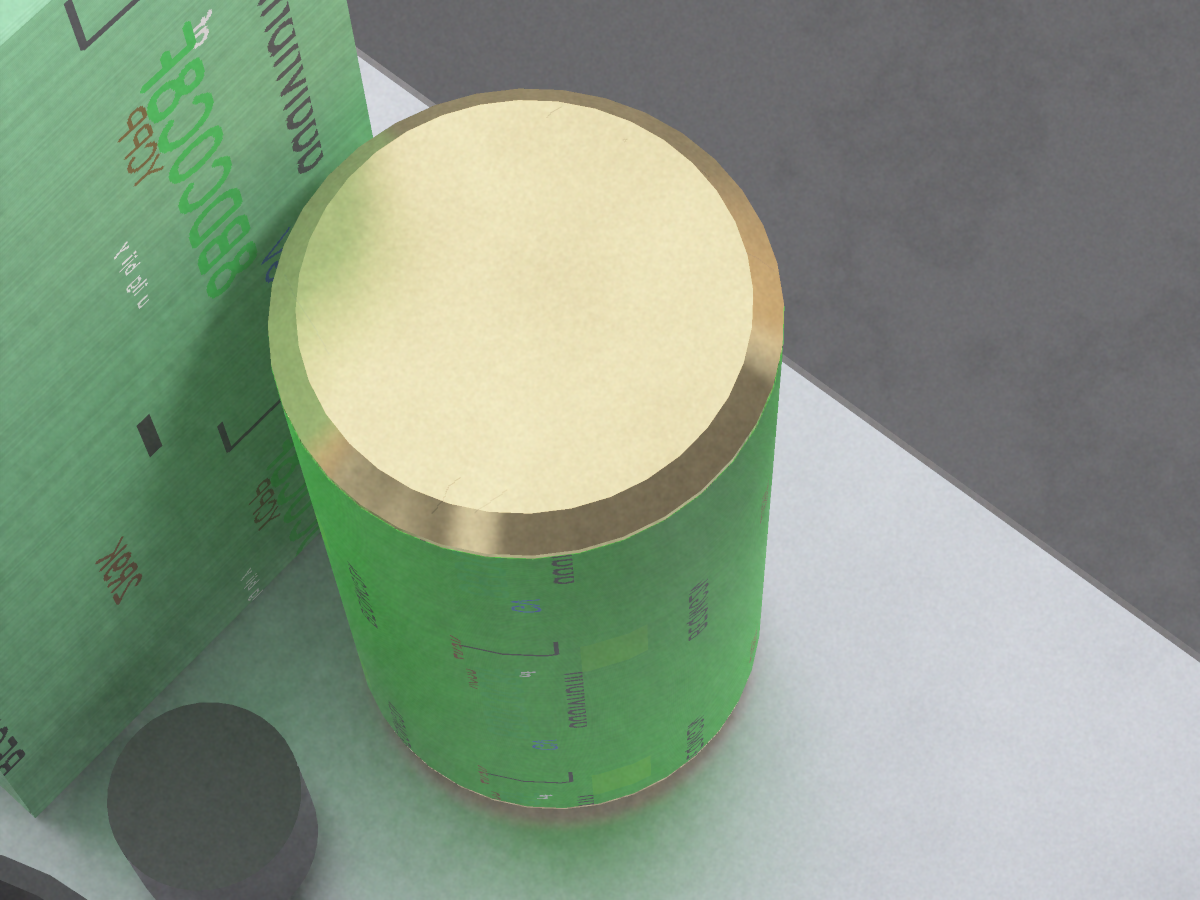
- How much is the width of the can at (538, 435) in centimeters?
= 6.6
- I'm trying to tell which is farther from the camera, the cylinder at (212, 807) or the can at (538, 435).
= cylinder
